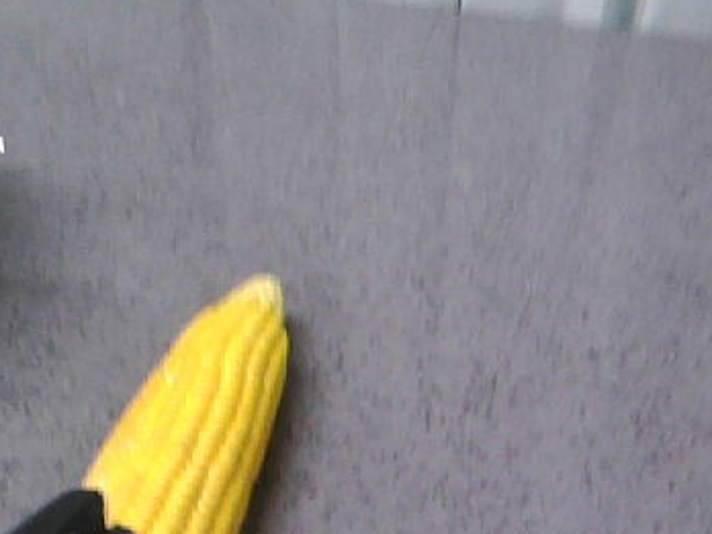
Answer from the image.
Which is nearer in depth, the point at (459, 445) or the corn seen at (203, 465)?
the corn seen at (203, 465)
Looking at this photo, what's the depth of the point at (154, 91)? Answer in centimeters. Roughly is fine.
~60cm
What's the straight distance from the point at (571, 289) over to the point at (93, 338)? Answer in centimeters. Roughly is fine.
~21cm
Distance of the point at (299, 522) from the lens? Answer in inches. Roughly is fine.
~14in
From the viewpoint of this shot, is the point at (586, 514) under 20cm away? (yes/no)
no
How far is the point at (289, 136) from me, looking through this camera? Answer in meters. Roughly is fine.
~0.57m
